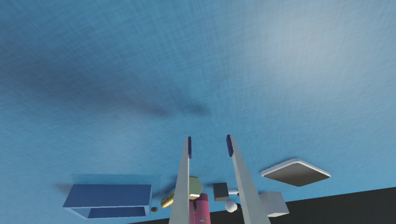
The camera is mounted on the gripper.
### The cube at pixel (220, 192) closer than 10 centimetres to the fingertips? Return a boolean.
False

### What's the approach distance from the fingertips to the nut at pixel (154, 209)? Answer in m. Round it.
0.01 metres

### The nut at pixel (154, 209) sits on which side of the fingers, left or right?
Left

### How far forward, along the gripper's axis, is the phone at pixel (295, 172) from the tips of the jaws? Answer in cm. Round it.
2 centimetres

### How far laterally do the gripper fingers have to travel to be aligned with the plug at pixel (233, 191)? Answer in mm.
Right by 68 millimetres

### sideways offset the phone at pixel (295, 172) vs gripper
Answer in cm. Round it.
Right by 16 centimetres

